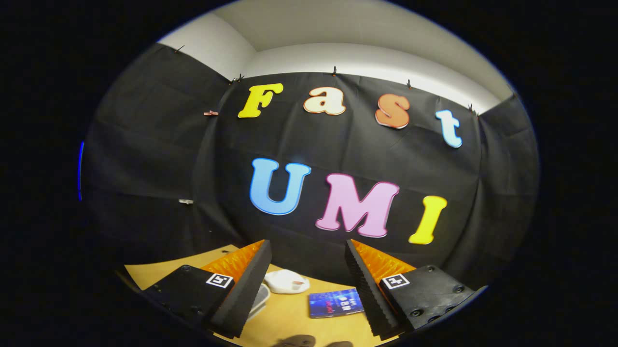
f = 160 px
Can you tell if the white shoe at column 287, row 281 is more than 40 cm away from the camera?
yes

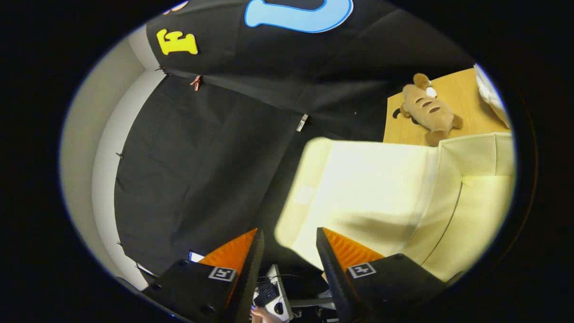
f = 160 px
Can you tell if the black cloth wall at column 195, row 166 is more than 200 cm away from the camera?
no

